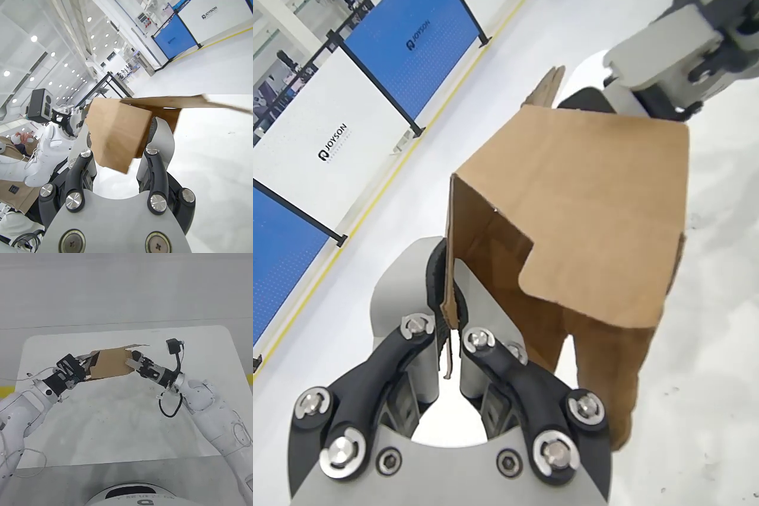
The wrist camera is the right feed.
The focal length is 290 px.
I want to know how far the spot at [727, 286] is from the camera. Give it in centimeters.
30.7 centimeters.
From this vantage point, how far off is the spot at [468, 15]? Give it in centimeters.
311.8 centimeters.
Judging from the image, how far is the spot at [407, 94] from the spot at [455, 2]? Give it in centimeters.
118.0 centimeters.
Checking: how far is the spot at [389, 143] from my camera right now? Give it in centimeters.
275.5 centimeters.
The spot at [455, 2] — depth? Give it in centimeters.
297.1 centimeters.
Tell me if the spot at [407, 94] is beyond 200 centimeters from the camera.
Yes.
